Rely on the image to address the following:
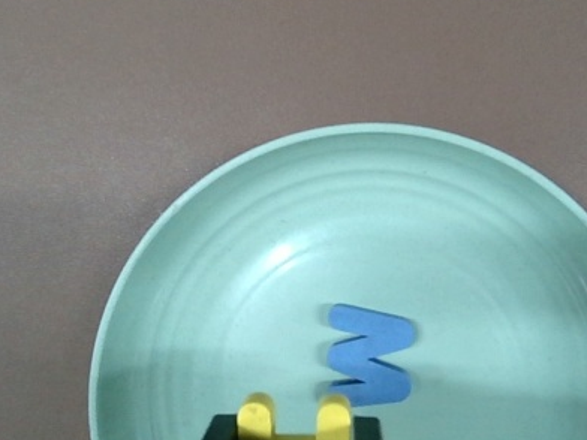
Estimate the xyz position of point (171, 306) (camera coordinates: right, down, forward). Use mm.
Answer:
(-45, 32, 218)

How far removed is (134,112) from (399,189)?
109mm

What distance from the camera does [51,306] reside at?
0.788 feet

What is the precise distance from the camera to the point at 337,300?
21.7 centimetres

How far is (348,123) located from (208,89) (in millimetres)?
56

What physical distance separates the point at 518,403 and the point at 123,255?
16.3cm

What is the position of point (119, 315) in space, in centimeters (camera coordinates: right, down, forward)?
(-6.2, 3.4, 21.0)

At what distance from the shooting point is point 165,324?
0.22m

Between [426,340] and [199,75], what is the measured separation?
135 millimetres

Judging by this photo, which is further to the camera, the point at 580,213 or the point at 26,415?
the point at 26,415

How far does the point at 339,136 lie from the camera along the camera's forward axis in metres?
0.20

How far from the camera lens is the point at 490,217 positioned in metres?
0.20

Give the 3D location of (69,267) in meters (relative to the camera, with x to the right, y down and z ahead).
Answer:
(-0.090, 0.019, 0.239)

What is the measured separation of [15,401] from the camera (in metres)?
0.24

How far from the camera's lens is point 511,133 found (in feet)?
0.71

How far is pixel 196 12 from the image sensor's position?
0.23m

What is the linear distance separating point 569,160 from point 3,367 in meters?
0.24

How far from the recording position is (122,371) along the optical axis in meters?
0.21

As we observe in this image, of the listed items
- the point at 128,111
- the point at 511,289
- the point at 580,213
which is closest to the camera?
the point at 580,213

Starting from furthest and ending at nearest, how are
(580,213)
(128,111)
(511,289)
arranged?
(128,111)
(511,289)
(580,213)

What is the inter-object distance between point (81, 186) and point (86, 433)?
0.330 ft

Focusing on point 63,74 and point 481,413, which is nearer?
point 481,413

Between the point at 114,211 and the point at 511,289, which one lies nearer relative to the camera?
the point at 511,289
